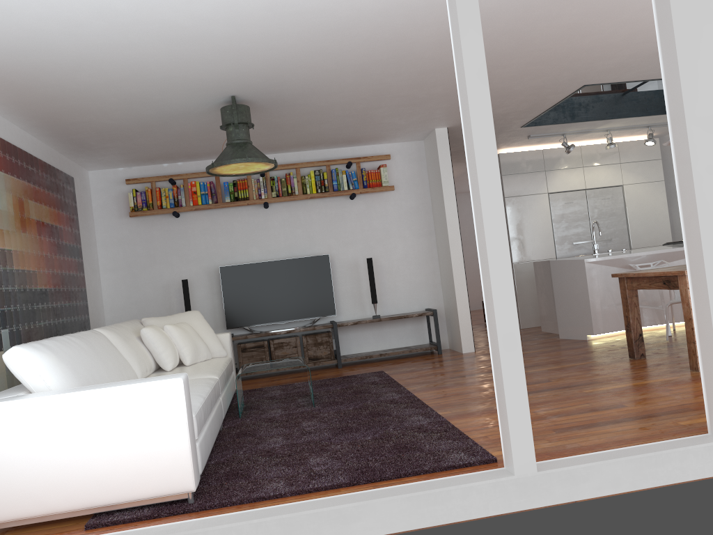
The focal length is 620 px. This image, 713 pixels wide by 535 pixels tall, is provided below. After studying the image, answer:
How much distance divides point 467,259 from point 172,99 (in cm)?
926

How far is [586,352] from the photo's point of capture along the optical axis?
5.84 meters

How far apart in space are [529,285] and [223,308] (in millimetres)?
4180

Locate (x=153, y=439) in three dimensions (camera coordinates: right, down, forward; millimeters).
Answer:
(-924, 782, 2812)

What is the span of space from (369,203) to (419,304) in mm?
1326

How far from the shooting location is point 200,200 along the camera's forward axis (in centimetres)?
685

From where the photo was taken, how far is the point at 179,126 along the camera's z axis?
219 inches

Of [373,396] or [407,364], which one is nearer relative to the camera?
[373,396]

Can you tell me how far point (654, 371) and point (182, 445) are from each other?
11.5 feet

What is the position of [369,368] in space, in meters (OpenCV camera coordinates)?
(0.14, 1.07, 6.55)

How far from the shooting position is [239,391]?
4.88 m

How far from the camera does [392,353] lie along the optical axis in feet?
22.7

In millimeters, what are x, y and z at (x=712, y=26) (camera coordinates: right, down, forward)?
(1398, -947, 2423)

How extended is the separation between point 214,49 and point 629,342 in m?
4.03

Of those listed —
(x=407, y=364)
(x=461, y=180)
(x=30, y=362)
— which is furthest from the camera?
(x=461, y=180)

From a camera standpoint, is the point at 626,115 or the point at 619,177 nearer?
the point at 626,115

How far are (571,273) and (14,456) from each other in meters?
5.66

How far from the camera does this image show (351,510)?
2.28m

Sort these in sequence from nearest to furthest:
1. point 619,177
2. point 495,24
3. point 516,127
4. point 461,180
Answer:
1. point 495,24
2. point 516,127
3. point 619,177
4. point 461,180

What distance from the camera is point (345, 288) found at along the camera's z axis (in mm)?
7209

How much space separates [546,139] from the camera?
27.2 feet

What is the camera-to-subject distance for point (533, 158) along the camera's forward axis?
8590 millimetres

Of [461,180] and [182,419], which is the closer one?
[182,419]
